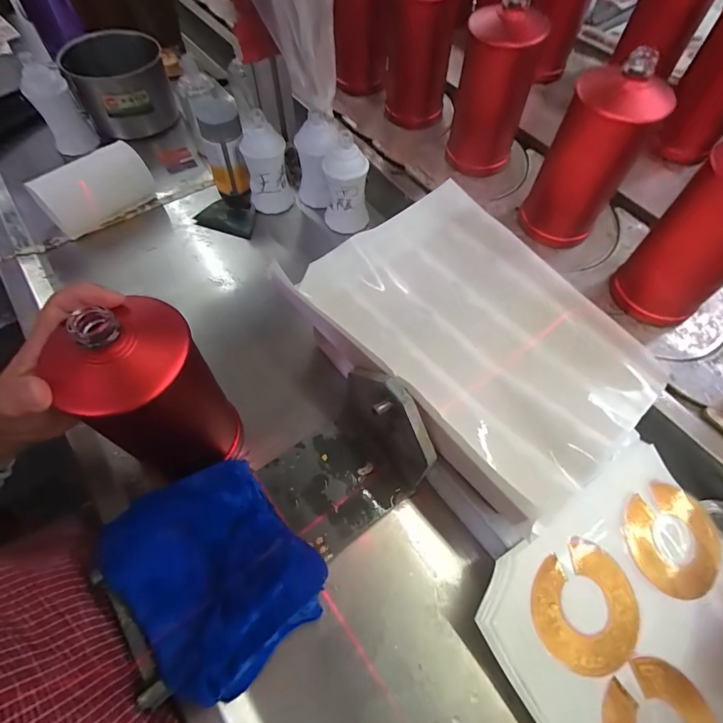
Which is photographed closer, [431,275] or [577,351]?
[577,351]

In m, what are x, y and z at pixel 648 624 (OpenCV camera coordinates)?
(0.227, 0.208, 0.320)

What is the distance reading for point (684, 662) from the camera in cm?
31.0

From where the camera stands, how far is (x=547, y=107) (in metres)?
0.692

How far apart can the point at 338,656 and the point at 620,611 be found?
0.726 ft

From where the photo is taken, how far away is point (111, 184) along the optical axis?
54.0 cm

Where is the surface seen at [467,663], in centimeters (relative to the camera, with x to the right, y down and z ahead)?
(8.2, 23.4, 31.3)

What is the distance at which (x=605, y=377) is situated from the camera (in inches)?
14.53

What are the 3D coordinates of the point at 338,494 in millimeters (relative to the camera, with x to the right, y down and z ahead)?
(-21, 119, 363)

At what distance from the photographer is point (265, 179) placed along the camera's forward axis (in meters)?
0.528

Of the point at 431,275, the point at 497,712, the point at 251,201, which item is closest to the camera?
the point at 497,712

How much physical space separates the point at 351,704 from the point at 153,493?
22.2cm

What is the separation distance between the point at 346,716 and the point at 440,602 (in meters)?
0.104

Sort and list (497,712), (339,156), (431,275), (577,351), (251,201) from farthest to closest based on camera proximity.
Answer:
(251,201), (339,156), (431,275), (577,351), (497,712)

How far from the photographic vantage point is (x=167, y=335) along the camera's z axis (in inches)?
10.56

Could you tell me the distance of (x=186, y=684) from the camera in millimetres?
257

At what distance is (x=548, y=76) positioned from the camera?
663 mm

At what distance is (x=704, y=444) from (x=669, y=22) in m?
0.550

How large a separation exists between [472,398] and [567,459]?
0.090 meters

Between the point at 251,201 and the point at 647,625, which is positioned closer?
the point at 647,625

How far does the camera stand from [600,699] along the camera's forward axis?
29.2cm

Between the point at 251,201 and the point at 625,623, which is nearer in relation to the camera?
the point at 625,623

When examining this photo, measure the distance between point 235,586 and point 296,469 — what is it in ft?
0.344
